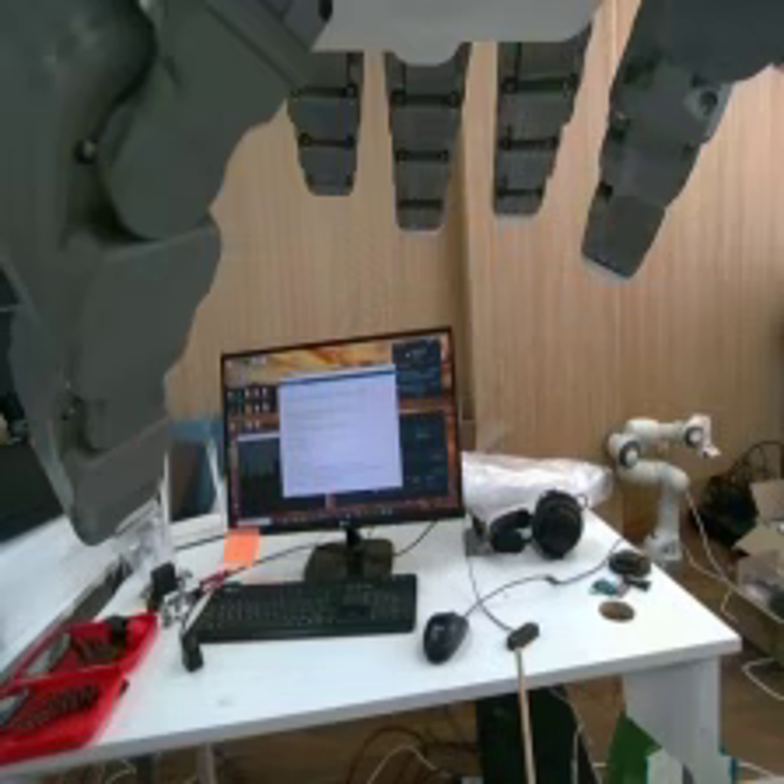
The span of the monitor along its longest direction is 51.8 cm.
